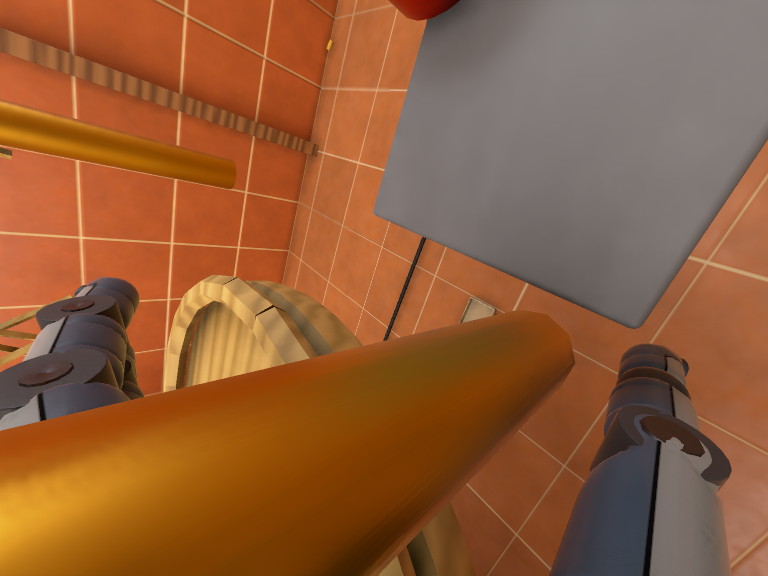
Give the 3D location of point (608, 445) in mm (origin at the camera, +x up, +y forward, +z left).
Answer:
(-39, 73, -56)

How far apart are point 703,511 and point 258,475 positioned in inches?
3.07

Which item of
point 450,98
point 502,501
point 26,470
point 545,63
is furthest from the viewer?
point 502,501

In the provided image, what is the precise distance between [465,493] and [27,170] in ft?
6.177

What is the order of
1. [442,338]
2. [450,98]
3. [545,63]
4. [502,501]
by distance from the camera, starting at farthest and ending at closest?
[502,501] > [450,98] > [545,63] > [442,338]

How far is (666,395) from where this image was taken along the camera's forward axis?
8.1cm

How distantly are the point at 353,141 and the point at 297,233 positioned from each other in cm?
64.1

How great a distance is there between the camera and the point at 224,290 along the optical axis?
16.7cm

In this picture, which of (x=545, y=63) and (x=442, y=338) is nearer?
(x=442, y=338)

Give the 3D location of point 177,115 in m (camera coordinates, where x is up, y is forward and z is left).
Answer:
(0.709, 1.205, 0.849)

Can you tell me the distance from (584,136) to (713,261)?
81.6 centimetres

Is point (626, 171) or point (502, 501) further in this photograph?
point (502, 501)

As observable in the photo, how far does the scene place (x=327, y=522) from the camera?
2.4 cm

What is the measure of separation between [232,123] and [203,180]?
1.295m

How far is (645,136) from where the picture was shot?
67 mm

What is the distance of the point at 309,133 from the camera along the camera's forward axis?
1.588 meters

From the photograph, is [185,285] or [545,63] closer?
[545,63]

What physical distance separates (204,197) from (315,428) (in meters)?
1.670

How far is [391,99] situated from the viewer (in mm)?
1194

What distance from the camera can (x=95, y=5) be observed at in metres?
0.957

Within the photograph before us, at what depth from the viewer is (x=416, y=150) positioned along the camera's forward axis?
11.1 centimetres

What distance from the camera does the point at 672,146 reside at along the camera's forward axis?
0.064m

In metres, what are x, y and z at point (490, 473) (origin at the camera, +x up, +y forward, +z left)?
(-0.602, 0.951, -0.345)
